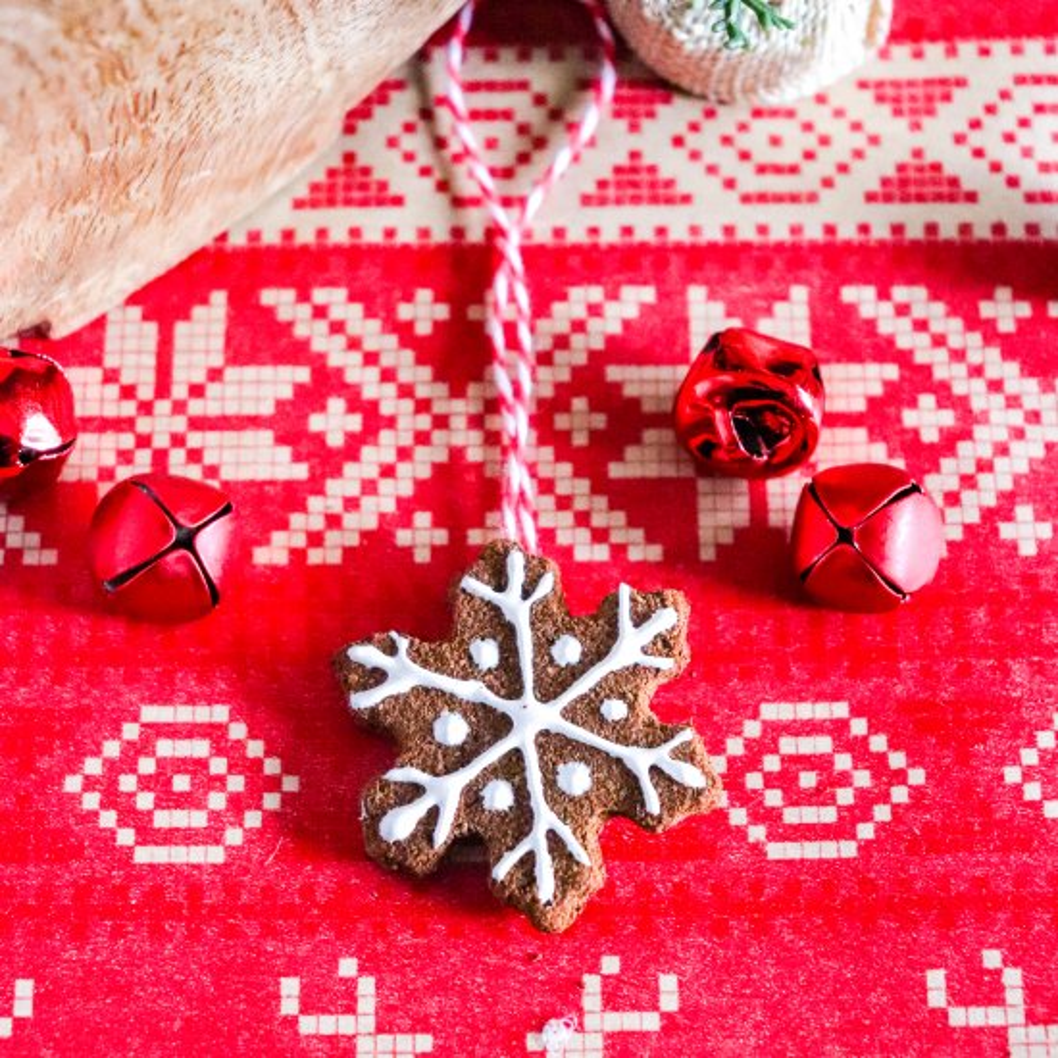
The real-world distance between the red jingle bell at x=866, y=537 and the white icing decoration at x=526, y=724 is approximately 6 cm.
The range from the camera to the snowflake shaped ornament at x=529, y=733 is 37 cm.
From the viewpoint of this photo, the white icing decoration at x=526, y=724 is 38 cm away.
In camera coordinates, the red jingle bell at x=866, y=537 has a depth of 38 cm.
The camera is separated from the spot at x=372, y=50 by 40 cm.
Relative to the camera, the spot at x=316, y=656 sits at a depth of 39 cm.
